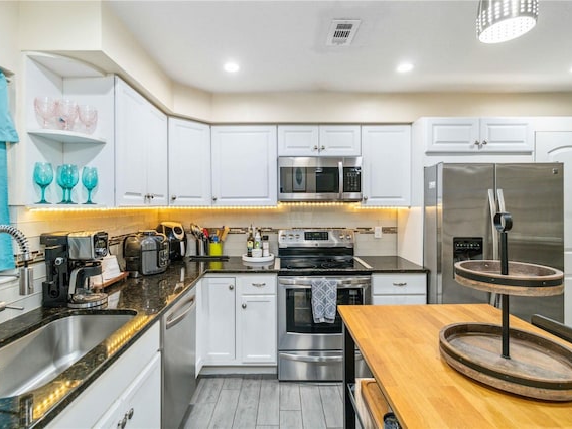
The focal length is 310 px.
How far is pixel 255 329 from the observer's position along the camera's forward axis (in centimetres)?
267

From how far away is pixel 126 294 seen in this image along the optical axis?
74.1 inches

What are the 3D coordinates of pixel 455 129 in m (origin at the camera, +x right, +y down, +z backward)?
(1.51, -0.76, -2.77)

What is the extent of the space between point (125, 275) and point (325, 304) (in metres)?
1.60

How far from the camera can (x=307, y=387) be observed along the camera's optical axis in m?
2.59

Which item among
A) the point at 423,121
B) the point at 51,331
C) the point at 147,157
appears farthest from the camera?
the point at 423,121

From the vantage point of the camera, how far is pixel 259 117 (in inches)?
116

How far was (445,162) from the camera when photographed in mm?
2595

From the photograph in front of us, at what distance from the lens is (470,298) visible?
8.09 ft

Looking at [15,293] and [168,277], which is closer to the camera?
[15,293]

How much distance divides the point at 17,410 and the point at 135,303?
913 mm

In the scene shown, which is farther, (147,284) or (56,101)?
(147,284)

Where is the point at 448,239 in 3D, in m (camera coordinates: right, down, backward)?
(1.28, 0.20, -2.45)

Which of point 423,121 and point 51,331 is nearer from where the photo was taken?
point 51,331

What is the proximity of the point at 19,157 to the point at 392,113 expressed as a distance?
9.42 feet

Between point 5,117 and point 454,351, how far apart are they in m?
2.16

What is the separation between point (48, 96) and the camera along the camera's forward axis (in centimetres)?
172

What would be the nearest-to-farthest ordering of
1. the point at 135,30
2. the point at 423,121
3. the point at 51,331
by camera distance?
the point at 51,331, the point at 135,30, the point at 423,121

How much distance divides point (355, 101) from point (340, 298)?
1.86 m

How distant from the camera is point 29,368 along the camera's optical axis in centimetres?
133

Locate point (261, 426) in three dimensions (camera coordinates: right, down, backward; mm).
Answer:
(-171, 1460, -2107)

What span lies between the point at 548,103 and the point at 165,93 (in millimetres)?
3560

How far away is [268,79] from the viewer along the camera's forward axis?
2.67 meters
